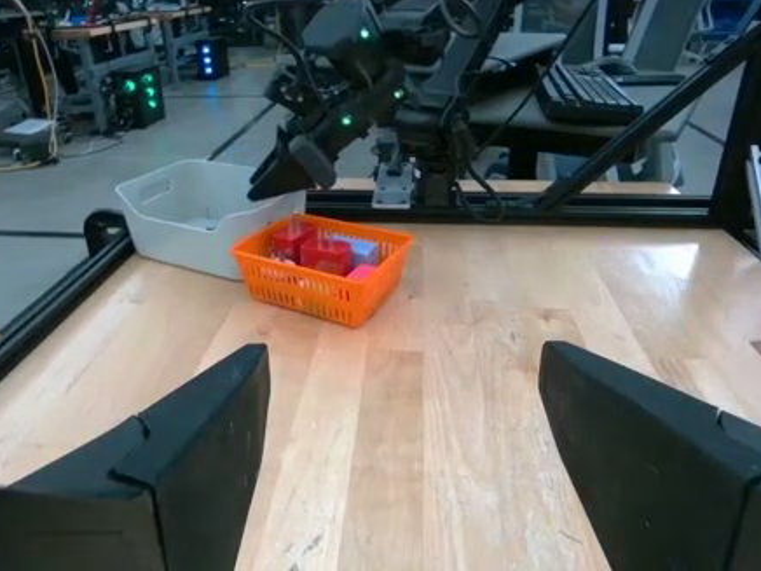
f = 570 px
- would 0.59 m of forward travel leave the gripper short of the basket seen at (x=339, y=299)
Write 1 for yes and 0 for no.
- 0
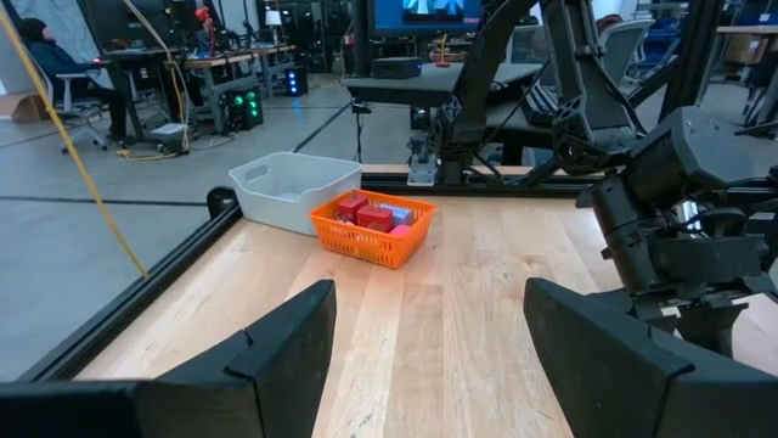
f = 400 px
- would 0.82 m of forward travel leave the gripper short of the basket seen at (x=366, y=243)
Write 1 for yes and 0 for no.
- 0
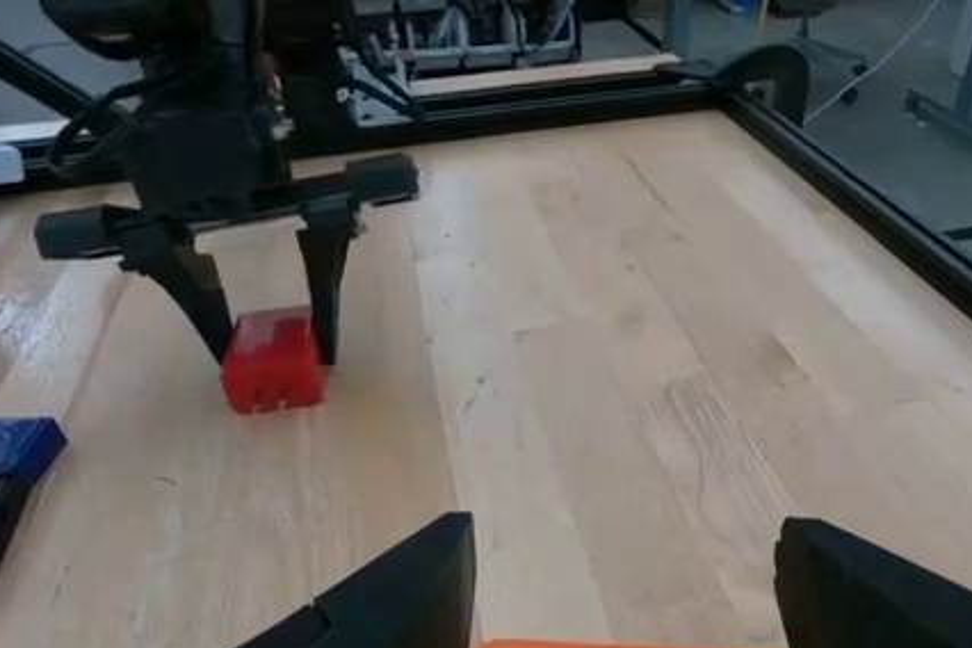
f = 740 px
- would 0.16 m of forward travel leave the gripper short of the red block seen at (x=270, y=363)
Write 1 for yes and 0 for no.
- 1
